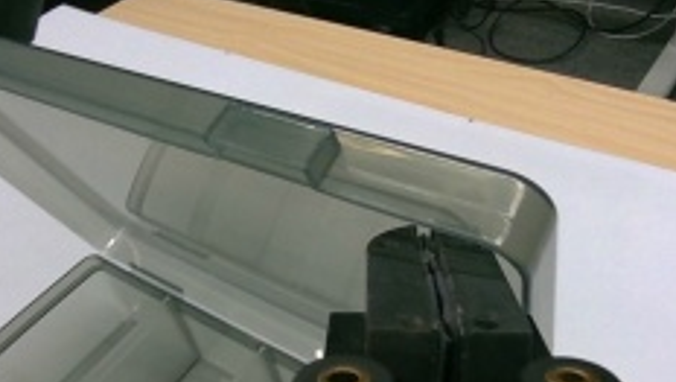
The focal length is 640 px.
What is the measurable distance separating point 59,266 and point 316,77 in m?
0.204

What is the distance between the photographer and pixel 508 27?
173.4 centimetres

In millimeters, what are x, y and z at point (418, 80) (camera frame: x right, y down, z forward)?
(58, -79, 460)

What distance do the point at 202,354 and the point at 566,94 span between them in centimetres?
29.5

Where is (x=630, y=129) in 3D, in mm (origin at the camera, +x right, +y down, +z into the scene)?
(182, -38, 389)

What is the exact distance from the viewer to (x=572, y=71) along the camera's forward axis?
153.9 cm

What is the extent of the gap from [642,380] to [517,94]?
0.785 feet

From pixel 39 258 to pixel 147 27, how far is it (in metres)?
0.299

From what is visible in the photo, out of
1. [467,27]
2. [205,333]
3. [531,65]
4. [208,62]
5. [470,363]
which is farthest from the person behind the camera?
[467,27]

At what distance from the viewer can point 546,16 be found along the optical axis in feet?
5.747

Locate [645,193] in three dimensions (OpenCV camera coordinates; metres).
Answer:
(0.155, 0.001, 0.312)

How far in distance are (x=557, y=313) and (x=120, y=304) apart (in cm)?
19.1

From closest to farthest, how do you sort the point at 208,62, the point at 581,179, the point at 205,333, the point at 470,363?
1. the point at 470,363
2. the point at 205,333
3. the point at 581,179
4. the point at 208,62

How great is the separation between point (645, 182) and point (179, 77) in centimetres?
31.4

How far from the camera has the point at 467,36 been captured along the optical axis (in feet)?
5.645

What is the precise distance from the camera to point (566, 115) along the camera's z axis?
40.7 cm

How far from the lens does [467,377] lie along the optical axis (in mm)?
70

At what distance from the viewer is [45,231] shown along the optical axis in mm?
353

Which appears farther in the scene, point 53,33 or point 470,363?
point 53,33

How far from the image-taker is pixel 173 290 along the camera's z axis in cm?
25.3

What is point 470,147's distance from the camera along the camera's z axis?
0.360 metres

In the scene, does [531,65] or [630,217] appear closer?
[630,217]

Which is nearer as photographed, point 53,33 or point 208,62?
point 208,62
